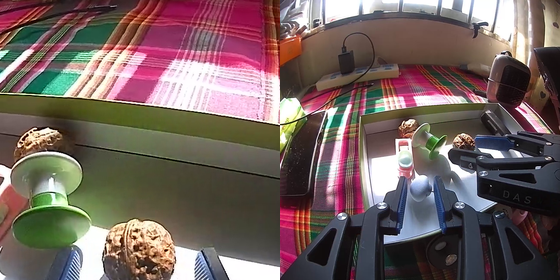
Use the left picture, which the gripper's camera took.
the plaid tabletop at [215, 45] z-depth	24.3 cm
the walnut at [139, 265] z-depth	10.8 cm
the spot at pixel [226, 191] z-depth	14.8 cm
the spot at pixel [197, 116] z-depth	14.0 cm
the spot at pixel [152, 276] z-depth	10.8 cm
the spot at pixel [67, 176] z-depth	13.1 cm
